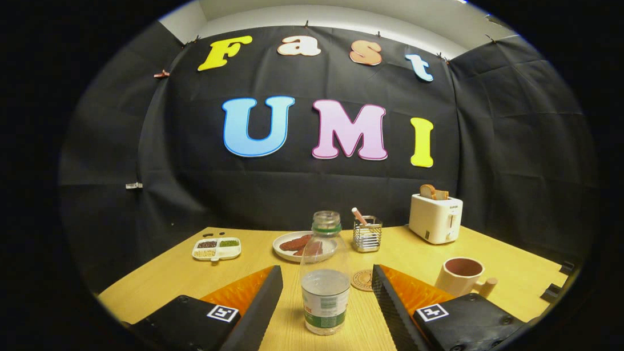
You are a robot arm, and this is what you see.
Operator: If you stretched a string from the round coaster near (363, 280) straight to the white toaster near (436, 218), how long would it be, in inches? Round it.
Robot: 13 inches
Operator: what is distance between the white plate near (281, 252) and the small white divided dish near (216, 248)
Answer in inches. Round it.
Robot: 8 inches
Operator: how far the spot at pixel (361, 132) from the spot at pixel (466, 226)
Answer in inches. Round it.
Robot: 38 inches
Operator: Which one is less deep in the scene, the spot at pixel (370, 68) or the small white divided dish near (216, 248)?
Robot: the small white divided dish near (216, 248)
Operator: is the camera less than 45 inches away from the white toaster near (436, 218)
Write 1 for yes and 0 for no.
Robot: 1
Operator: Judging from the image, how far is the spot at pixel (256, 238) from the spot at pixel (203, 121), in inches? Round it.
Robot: 24 inches
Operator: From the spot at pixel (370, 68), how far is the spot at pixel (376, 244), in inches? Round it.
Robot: 39 inches
